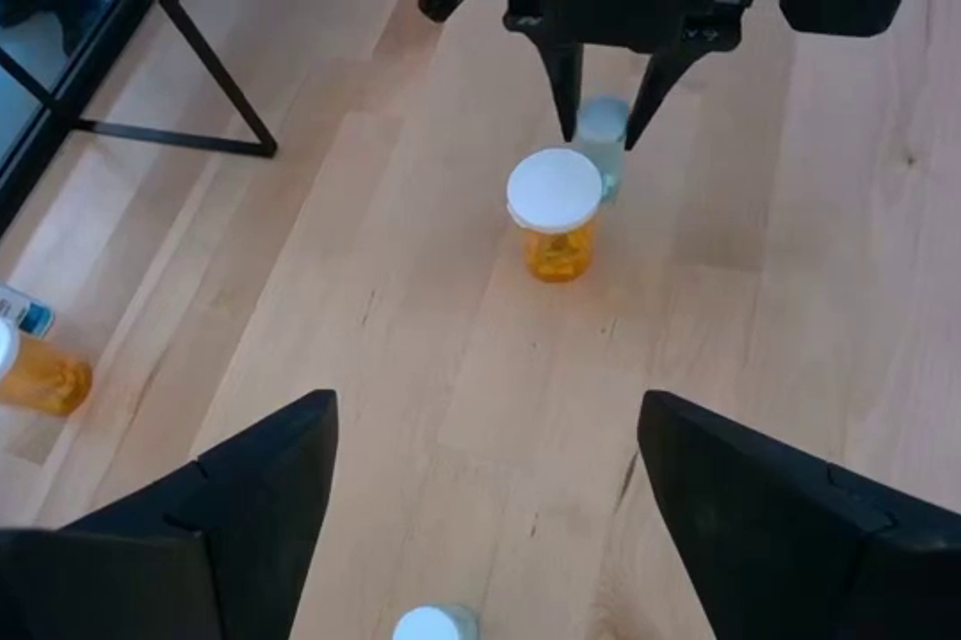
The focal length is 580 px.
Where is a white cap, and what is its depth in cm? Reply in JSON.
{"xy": [554, 180], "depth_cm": 28.0}
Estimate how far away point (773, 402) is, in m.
0.28
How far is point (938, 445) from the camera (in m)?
0.26
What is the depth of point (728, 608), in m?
0.08
